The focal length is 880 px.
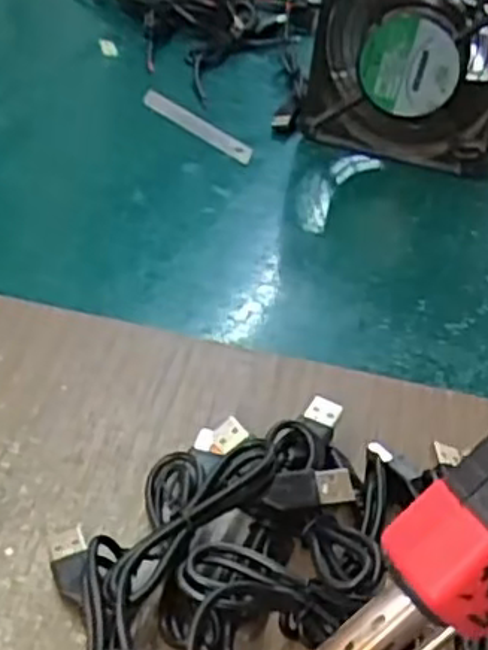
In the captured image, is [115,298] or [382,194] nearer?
[115,298]

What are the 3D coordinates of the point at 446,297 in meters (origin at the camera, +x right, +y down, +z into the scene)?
(0.110, -0.014, 0.484)

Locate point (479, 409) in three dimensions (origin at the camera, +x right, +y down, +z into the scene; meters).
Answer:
(0.100, 0.036, 0.374)

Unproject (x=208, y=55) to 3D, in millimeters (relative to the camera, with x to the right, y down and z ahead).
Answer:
(-26, -191, 653)

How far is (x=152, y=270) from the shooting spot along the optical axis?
1.562 ft

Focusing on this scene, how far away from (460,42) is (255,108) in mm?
142

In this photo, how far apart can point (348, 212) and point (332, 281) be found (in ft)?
0.29

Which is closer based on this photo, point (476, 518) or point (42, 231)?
point (476, 518)

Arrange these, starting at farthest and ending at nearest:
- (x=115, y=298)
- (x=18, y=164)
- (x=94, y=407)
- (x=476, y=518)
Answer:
(x=18, y=164) > (x=115, y=298) > (x=94, y=407) > (x=476, y=518)

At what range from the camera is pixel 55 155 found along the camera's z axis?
0.54 meters

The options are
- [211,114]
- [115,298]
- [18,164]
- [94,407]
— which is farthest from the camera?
[211,114]

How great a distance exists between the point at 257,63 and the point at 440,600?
54.0cm

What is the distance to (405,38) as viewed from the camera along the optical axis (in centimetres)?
53.7

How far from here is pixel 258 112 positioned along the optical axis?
1.987 feet

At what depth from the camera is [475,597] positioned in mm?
194

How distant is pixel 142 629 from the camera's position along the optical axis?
0.933 ft

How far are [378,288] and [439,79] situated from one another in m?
0.14

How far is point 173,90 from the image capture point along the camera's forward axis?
0.61m

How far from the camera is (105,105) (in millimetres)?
594

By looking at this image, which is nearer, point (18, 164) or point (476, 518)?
point (476, 518)

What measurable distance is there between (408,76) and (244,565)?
36.7 cm

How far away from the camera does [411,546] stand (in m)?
0.20

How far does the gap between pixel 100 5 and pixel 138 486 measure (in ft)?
1.62
